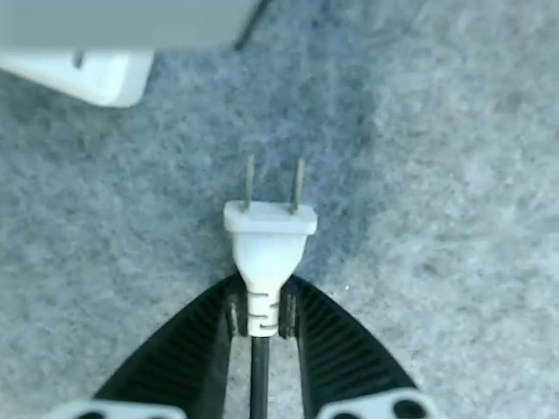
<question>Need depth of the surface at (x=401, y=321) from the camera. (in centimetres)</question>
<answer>14.6 centimetres</answer>
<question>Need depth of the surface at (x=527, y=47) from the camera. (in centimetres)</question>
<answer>11.9 centimetres</answer>
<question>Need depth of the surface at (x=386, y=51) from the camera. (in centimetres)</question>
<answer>11.9 centimetres</answer>
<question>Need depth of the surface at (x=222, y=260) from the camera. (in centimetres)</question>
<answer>13.9 centimetres</answer>
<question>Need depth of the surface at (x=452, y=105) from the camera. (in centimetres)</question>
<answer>12.4 centimetres</answer>
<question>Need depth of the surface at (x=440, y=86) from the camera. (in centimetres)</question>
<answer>12.2 centimetres</answer>
